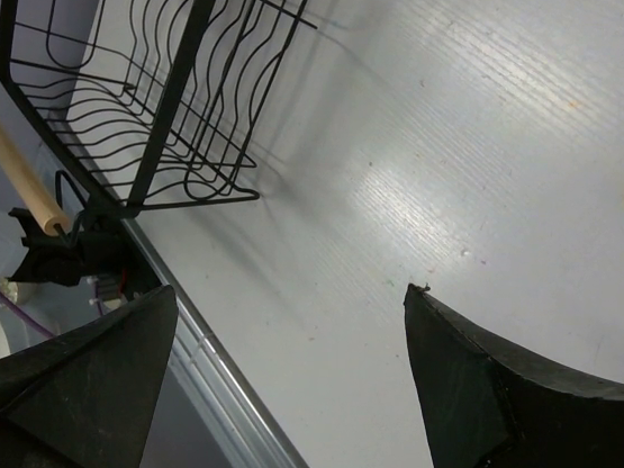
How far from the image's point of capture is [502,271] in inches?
12.77

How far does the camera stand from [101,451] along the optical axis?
0.309 feet

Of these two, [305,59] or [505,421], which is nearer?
[505,421]

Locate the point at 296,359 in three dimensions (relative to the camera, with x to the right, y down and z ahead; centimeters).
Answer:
(-1.6, 12.9, 45.2)

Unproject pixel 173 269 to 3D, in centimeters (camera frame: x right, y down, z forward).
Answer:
(-17.9, 4.6, 56.7)

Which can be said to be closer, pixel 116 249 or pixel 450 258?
pixel 450 258

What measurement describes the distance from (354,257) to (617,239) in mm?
197

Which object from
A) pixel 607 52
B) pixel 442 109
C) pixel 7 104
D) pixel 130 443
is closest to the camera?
pixel 130 443

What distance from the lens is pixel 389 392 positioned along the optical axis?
388 mm

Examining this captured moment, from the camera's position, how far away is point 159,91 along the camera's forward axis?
0.54 m

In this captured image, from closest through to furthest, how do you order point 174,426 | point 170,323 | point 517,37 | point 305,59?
point 170,323
point 517,37
point 305,59
point 174,426

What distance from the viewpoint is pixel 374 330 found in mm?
393

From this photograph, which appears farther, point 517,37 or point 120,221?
point 120,221

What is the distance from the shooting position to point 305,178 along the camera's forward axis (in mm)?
427

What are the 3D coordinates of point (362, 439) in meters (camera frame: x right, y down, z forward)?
(0.047, 0.192, 0.410)

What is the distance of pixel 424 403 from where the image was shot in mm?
123

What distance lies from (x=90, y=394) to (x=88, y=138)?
0.68 metres

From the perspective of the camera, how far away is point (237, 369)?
512 millimetres

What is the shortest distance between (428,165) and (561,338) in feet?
0.51

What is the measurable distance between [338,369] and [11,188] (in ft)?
2.32

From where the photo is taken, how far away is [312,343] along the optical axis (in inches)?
17.23

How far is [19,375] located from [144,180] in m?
0.28

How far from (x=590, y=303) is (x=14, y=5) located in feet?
1.96
